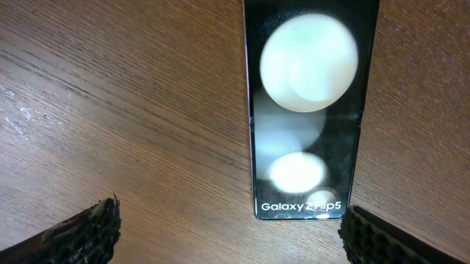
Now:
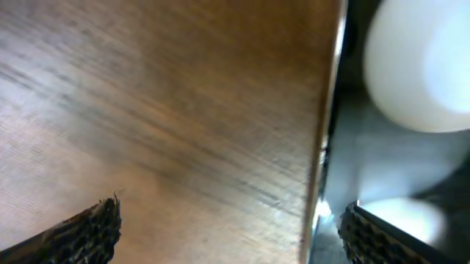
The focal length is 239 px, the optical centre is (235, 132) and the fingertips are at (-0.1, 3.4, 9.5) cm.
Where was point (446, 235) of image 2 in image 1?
[329, 174]
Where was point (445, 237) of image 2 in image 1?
[329, 176]
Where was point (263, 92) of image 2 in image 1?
[215, 95]
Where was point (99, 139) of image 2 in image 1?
[127, 126]
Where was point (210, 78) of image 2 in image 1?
[187, 88]
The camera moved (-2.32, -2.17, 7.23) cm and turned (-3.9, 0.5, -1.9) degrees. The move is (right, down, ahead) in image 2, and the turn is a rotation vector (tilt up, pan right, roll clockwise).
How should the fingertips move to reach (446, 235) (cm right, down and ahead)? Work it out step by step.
Match in image 1: (329, 174)
Lens distortion: small
Without the rotation = (329, 174) rotated by (3.9, -0.5, 1.9) degrees = (325, 160)
Disparity in x = 325 - 446 = -121 px
Pixels from centre = 325 - 235 = 90 px
Depth = (focal length × move right - pixels from centre × move ahead) / disparity = (239 × (-2.32) - 90 × 7.23) / (-121) = (-554.48 - 650.7) / (-121) = -1205.18 / (-121) = 10.0 cm
Right of the camera = (x - centre x) × depth / focal length = (446 - 235) × 10.0 / 239 = 8.8 cm
Down from the camera = (y - centre y) × depth / focal length = (235 - 132) × 10.0 / 239 = 4.3 cm
From the fingertips = (right, down, depth) - fingertips = (8.8, 4.3, 10.0) - (-0.1, 3.4, 9.5) = (8.9, 0.9, 0.5) cm
Between the fingers? no
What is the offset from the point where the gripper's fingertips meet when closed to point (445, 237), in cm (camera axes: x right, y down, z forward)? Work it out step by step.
Match in image 1: (329, 176)
Lens distortion: small
Without the rotation = (329, 176) rotated by (3.9, -0.5, 1.9) degrees = (324, 162)
Disparity in x = 324 - 445 = -121 px
Pixels from centre = 324 - 235 = 89 px
Depth = (focal length × move right - pixels from centre × move ahead) / disparity = (239 × (-2.32) - 89 × 7.23) / (-121) = (-554.48 - 643.47) / (-121) = -1197.95 / (-121) = 9.9 cm
Right of the camera = (x - centre x) × depth / focal length = (445 - 235) × 9.9 / 239 = 8.7 cm
Down from the camera = (y - centre y) × depth / focal length = (237 - 132) × 9.9 / 239 = 4.3 cm
From the fingertips = (right, down, depth) - fingertips = (8.7, 4.3, 9.9) - (-0.1, 3.4, 9.5) = (8.8, 0.9, 0.4) cm
Between the fingers? no
